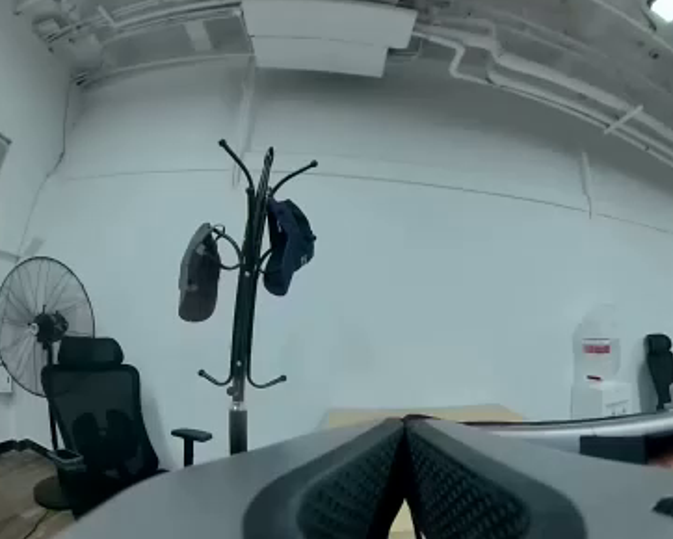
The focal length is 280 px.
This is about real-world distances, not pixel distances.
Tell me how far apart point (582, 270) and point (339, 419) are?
222.9cm

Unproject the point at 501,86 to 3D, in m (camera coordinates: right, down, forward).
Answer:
(1.161, -1.423, 1.679)

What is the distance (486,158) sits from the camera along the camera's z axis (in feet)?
6.492

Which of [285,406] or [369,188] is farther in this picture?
[369,188]

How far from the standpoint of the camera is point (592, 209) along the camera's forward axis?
1.871 metres

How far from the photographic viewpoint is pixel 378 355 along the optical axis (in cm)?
173.3

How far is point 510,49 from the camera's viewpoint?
154.3cm

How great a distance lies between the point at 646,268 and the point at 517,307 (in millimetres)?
1721

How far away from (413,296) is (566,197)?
1.683m

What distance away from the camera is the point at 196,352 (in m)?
1.785

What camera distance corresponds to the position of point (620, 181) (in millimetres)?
1917

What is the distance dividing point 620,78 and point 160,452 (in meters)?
4.813

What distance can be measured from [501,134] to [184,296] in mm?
2508

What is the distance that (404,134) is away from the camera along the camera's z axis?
6.677 ft

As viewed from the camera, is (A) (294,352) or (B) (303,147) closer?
(A) (294,352)

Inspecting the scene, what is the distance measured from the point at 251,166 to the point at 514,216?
79.25 inches

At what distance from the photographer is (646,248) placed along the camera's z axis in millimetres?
1769

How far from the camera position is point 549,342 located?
167.3cm

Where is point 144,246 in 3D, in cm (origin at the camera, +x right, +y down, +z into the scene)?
(-140.2, -17.5, 194.9)

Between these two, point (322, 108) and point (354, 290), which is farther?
point (322, 108)

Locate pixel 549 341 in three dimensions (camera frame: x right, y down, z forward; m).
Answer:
(1.573, 0.541, 1.677)
